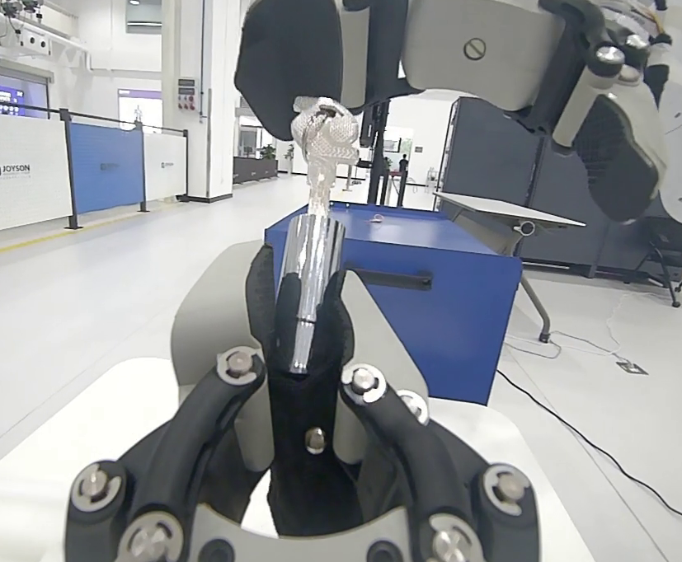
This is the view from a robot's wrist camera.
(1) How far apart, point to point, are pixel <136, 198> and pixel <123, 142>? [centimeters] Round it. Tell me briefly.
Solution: Straight-line distance, pixel <136, 198> to pixel <123, 142>: 69 centimeters.
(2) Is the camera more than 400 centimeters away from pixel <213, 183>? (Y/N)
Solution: Y
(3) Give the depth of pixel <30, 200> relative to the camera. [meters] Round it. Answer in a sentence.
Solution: Pixel <30, 200> sits 3.26 meters from the camera.
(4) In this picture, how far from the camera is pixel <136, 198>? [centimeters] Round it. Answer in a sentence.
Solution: From the viewpoint of this photo, pixel <136, 198> is 482 centimeters away.
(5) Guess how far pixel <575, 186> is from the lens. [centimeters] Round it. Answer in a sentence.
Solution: Pixel <575, 186> sits 376 centimeters from the camera.
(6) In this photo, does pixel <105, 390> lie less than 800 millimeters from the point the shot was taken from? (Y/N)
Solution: Y
